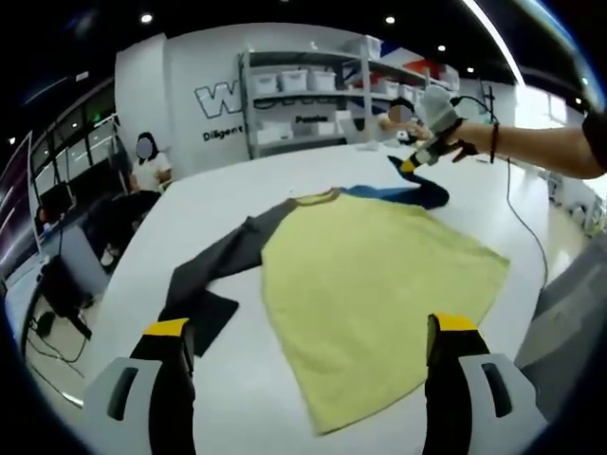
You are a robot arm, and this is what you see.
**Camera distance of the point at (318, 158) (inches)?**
35.1in, roughly.

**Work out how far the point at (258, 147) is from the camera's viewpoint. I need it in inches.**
Estimated at 76.9in.

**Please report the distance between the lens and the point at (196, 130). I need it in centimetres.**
It's roughly 206.5cm from the lens.

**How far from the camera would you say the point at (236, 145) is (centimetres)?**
Roughly 238.9cm from the viewpoint.

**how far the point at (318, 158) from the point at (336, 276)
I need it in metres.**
Roughly 0.737m in a straight line.

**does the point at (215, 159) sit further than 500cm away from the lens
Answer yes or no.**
no

